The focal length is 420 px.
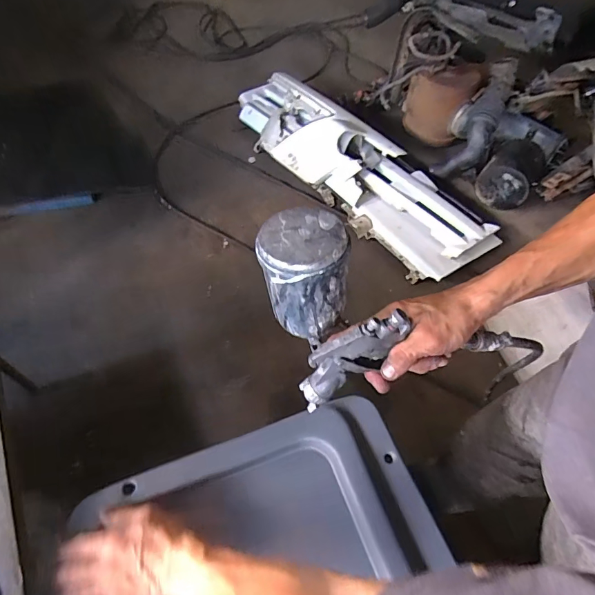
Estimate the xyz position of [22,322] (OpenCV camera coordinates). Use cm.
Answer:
(-82.2, 7.5, 124.6)

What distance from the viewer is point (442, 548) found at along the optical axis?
0.44 m

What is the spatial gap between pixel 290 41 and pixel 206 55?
515 mm

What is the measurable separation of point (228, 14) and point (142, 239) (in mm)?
1729

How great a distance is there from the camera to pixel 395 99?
6.072 feet

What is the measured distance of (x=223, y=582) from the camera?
0.35 m

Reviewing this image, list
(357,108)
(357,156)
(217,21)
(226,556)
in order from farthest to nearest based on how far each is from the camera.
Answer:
(217,21) → (357,108) → (357,156) → (226,556)

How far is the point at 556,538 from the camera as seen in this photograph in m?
0.49

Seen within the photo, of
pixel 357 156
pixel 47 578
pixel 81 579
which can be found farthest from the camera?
pixel 357 156

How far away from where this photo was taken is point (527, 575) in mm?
188

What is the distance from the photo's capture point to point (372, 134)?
1572 mm

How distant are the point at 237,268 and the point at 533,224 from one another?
1115 millimetres

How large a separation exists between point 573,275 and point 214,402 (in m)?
1.00

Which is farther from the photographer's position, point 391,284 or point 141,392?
point 391,284

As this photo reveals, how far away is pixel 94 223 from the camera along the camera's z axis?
1.52m

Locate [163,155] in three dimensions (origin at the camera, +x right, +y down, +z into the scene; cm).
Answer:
(-56.6, -60.1, 176.6)

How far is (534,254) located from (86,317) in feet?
4.24

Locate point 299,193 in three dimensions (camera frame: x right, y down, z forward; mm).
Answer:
(10, -413, 1657)

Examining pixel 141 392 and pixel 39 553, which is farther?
pixel 141 392

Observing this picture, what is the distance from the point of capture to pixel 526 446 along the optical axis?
63.6 cm

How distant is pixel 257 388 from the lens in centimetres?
122.0

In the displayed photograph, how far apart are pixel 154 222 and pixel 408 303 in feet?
4.40
